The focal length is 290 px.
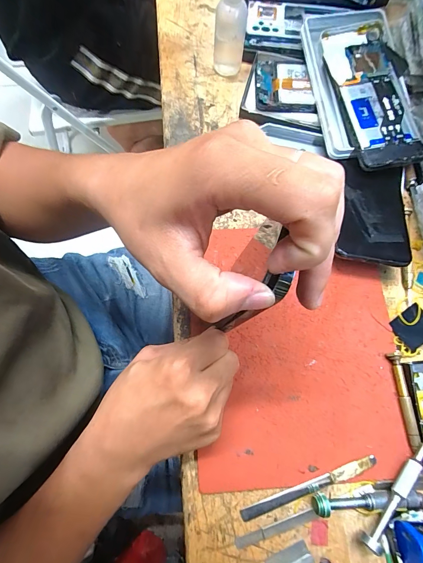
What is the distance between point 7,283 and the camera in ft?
0.912

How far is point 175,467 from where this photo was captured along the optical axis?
0.394 metres

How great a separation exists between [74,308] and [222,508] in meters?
0.303

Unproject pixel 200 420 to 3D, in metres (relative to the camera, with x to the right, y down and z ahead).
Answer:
(-0.008, 0.100, 0.201)

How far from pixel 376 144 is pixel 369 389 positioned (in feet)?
0.842

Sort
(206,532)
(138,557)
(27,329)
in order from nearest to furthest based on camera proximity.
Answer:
(206,532) < (27,329) < (138,557)

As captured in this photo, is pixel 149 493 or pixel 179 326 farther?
pixel 149 493

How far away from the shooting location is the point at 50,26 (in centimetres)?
57.5

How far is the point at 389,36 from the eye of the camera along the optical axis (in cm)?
37.8

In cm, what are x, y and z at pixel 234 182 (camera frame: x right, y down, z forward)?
(0.8, -3.8, 12.0)

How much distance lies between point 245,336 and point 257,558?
7.45 inches

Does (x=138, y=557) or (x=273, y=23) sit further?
(x=138, y=557)

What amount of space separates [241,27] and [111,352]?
1.436ft

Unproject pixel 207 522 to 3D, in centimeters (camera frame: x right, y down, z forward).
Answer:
(-0.4, 21.3, 24.1)

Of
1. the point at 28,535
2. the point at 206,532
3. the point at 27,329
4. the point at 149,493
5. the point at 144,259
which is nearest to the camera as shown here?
the point at 144,259

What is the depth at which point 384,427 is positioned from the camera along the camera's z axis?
10.64 inches

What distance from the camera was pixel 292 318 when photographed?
0.302m

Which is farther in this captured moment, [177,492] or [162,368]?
[177,492]

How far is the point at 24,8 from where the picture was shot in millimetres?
542

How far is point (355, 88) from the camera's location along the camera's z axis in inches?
14.00

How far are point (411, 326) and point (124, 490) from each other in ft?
1.006

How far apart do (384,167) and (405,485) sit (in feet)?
1.005

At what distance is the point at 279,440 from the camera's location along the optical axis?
26.2 centimetres
